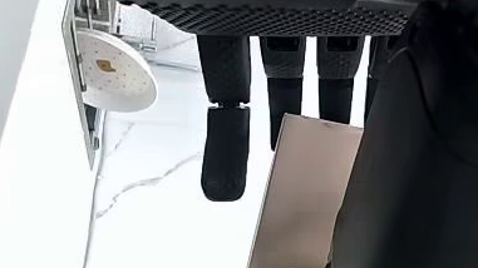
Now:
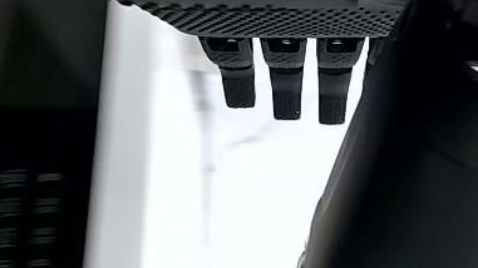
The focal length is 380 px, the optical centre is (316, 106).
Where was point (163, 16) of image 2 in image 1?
on the gripper
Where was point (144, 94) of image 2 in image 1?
out of view
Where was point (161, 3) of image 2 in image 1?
on the gripper
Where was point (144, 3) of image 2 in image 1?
on the gripper
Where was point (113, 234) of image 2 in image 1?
out of view
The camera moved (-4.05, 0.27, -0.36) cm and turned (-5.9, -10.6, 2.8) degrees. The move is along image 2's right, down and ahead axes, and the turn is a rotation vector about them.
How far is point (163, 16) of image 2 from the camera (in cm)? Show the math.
Match in image 1: it moves with the camera, so can't triangulate
Depth ≈ 8.7 cm
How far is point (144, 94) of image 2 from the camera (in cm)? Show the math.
Match in image 1: out of view, so can't triangulate
Depth ≈ 35.4 cm
